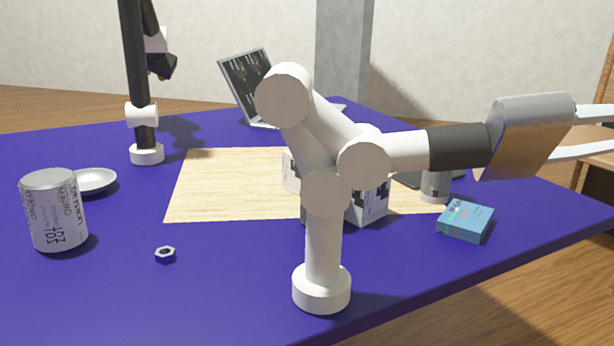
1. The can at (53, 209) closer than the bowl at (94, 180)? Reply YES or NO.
YES
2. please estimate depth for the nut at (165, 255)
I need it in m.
Roughly 0.631 meters
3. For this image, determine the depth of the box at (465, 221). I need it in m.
Roughly 0.728 meters
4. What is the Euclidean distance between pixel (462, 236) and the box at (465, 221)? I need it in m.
Roughly 0.029 meters
